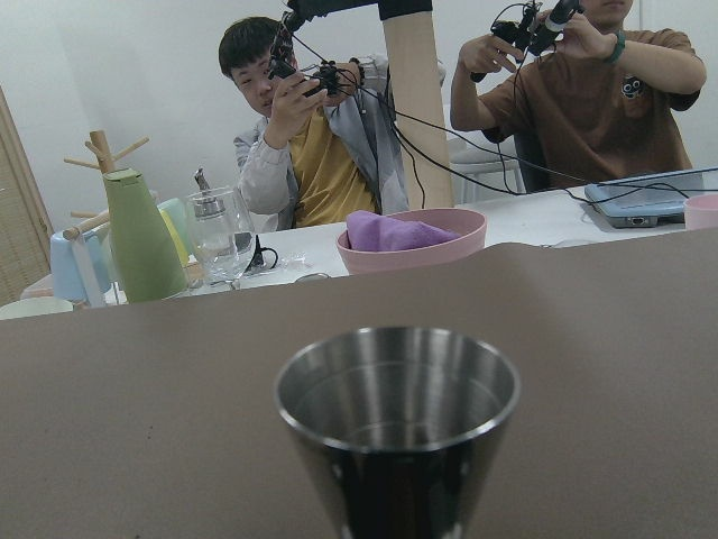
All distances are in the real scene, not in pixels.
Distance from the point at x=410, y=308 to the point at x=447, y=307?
roughly 3.0 cm
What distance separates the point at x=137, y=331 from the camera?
roughly 47.6 cm
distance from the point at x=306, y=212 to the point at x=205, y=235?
roughly 87.3 cm
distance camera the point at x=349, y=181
roughly 149.4 cm
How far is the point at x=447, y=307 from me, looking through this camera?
roughly 41.3 cm
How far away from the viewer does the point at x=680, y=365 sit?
roughly 28.6 cm
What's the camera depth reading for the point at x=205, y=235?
roughly 61.8 cm
